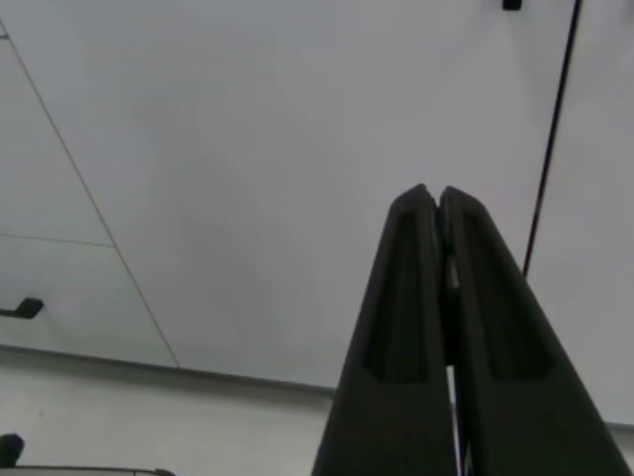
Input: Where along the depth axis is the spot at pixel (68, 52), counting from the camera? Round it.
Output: About 44cm
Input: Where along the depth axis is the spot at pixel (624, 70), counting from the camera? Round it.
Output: About 33cm
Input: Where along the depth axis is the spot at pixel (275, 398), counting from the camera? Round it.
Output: About 80cm
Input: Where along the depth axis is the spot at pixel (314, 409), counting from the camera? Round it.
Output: About 78cm
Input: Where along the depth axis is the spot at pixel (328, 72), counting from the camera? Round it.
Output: About 39cm
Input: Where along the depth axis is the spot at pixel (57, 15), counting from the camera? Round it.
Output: About 42cm
